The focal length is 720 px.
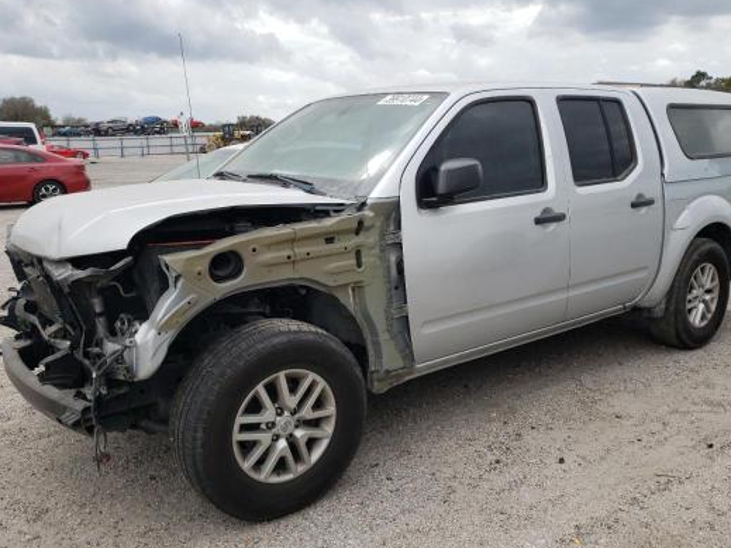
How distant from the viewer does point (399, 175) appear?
134 inches

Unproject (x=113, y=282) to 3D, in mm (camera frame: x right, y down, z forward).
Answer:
(-1021, 34, 2956)

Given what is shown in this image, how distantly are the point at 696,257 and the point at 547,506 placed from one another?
2.55 metres

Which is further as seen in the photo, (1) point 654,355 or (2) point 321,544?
(1) point 654,355

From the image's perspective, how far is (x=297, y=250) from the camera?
305 cm

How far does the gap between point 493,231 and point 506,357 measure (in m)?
1.66

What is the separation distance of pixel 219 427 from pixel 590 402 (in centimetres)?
239

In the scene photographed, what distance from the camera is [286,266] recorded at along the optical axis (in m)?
3.03

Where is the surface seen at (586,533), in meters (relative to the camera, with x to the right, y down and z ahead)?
(0.91, 1.07, 2.92)

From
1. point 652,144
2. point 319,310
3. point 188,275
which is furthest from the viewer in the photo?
point 652,144

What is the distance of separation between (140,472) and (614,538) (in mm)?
2241

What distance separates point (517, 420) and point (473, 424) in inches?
10.2

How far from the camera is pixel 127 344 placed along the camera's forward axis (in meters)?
2.85

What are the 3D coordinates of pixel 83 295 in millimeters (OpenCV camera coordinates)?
(-1144, 86, 2969)

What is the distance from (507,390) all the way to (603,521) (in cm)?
150

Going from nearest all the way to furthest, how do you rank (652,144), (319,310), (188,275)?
(188,275)
(319,310)
(652,144)

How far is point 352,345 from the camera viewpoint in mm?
3579

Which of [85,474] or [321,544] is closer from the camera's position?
[321,544]

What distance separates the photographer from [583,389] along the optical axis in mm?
4451

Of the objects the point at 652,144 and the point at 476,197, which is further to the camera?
the point at 652,144

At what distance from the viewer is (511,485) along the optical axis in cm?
332

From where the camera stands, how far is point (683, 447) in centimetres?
363

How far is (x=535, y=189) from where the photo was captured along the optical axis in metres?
3.91
